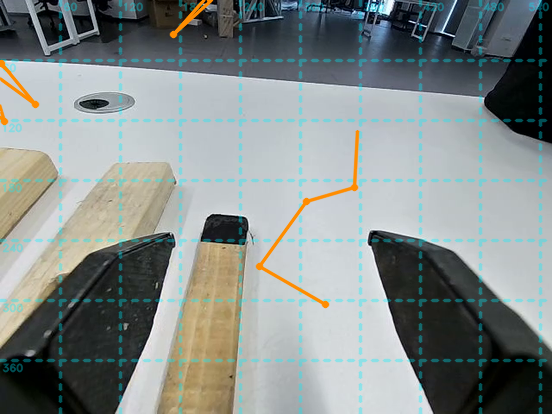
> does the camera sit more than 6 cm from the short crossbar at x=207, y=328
Yep.
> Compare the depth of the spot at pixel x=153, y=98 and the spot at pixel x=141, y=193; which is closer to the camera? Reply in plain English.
Looks like the spot at pixel x=141, y=193.
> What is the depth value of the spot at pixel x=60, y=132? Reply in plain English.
23.4 cm.
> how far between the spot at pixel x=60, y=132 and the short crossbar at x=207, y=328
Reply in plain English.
roughly 23.8 cm
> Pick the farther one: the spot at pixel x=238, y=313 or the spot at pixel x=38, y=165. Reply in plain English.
The spot at pixel x=38, y=165 is the farther one.
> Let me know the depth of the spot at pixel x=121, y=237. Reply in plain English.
It's 13.0 cm away.
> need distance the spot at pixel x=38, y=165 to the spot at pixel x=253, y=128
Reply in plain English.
I'd say 17.8 cm.
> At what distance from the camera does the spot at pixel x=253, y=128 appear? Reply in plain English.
About 27.2 cm.
